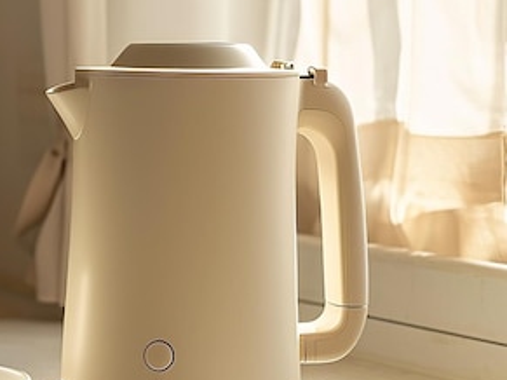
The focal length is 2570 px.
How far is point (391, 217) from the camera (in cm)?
179.5
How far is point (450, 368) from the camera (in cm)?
172.8
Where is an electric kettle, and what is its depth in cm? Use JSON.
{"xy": [202, 246], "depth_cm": 145.5}
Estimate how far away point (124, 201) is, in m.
1.463
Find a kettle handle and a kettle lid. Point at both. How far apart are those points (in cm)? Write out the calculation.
Kettle handle: at (337, 222), depth ≈ 152.4 cm
Kettle lid: at (190, 56), depth ≈ 147.2 cm
Offset in the image plane ≈ 13.2 cm
Depth offset = 152.4 - 147.2 = 5.2 cm
Straight-line distance = √(offset in the image plane² + depth offset²) = √(13.2² + 5.2²) = 14.2 cm
